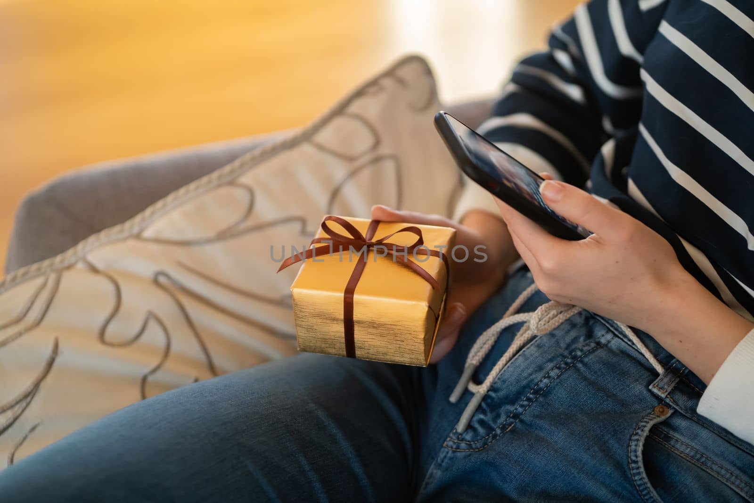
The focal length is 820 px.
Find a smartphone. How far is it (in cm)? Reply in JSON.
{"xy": [504, 177], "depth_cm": 55.6}
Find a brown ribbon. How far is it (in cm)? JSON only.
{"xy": [360, 265], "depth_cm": 61.5}
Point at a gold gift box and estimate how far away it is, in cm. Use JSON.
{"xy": [375, 297], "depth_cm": 59.2}
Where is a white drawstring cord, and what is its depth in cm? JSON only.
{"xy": [522, 337], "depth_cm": 63.4}
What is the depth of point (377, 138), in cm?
83.4
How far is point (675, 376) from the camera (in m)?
0.599
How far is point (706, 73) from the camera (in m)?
0.623
